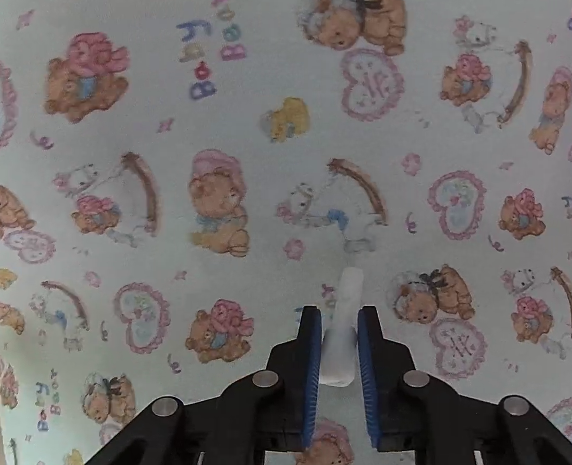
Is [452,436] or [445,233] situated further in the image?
[445,233]

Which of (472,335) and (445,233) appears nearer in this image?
(472,335)

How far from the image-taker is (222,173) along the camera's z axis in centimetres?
12.9

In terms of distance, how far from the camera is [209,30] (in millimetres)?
96

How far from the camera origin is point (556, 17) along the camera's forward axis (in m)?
0.082

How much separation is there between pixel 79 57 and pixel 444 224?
0.172 meters

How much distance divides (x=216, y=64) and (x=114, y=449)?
0.119m

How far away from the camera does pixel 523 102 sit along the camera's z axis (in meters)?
0.112

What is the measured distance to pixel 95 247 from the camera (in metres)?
0.140

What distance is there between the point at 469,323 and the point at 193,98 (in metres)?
0.148

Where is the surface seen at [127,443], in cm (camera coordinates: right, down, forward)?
(-3.9, 4.8, 5.8)

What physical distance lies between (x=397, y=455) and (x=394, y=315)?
0.062m

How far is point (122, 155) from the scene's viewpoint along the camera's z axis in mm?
116

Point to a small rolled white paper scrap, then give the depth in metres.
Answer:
(342, 334), 0.128 metres

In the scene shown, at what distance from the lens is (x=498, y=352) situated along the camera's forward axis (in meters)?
0.115

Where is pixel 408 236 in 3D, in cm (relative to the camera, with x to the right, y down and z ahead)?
(5.8, 0.2, 14.9)

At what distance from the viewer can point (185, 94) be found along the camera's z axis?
10.9 cm
